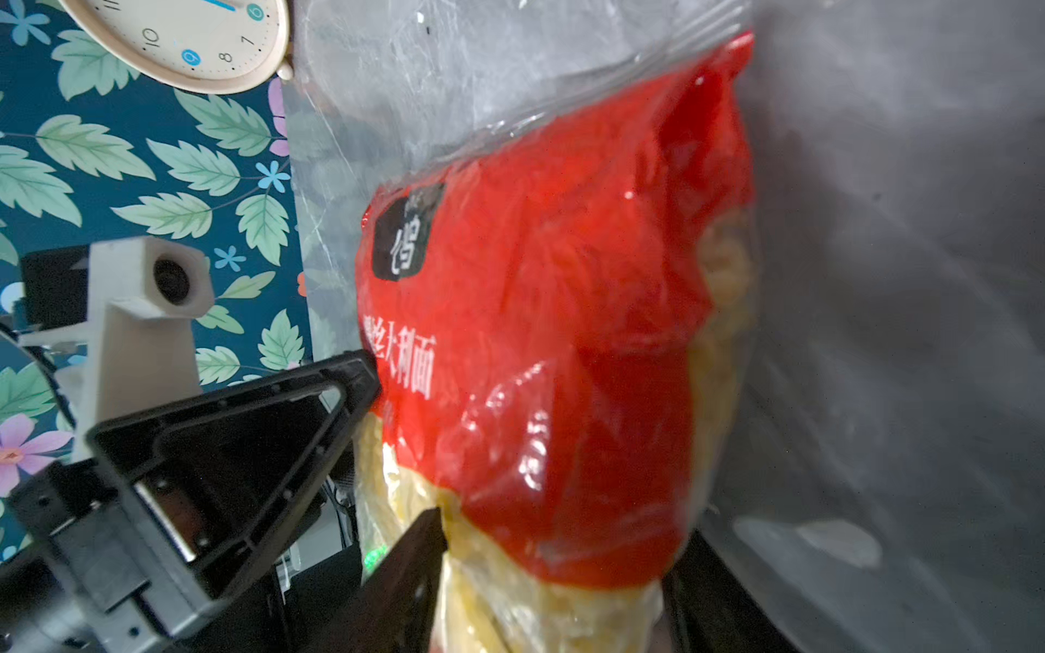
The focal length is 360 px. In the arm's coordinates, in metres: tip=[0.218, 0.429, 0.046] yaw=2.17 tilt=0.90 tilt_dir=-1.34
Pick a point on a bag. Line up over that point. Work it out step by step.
Bag: pixel (565, 339)
Going straight down, the gripper lands at: (542, 524)
Offset right in the picture ≈ 0.018 m
Offset up in the picture ≈ 0.051 m
Picture right, in the arm's axes = (cos(yaw), sin(yaw)) = (cos(2.17), sin(2.17)) = (-0.564, 0.826)
Picture up, in the arm's axes = (-sin(yaw), cos(yaw)) = (-0.826, -0.564)
Move = offset right · picture right + offset up · picture up = 0.018 · (-0.564, 0.826) + 0.051 · (-0.826, -0.564) = (-0.052, -0.014) m
Goal = tip + move = (0.218, 0.429) + (-0.052, -0.014) = (0.166, 0.415) m
Distance to move = √((-0.052)² + (-0.014)²) = 0.054 m
Lined up before moving (within 0.02 m)? 0.054 ≥ 0.02, so no
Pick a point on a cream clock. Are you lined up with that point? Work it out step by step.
Cream clock: pixel (186, 34)
Going straight down, the gripper lands at: (542, 524)
Offset right in the picture ≈ -0.333 m
Offset up in the picture ≈ 0.208 m
Picture right, in the arm's axes = (cos(yaw), sin(yaw)) = (cos(2.17), sin(2.17)) = (-0.564, 0.826)
Picture up, in the arm's axes = (-sin(yaw), cos(yaw)) = (-0.826, -0.564)
Move = offset right · picture right + offset up · picture up = -0.333 · (-0.564, 0.826) + 0.208 · (-0.826, -0.564) = (0.016, -0.392) m
Goal = tip + move = (0.218, 0.429) + (0.016, -0.392) = (0.234, 0.037) m
Distance to move = √(0.016² + (-0.392)²) = 0.392 m
Lined up (within 0.02 m)? 0.392 ≥ 0.02, so no
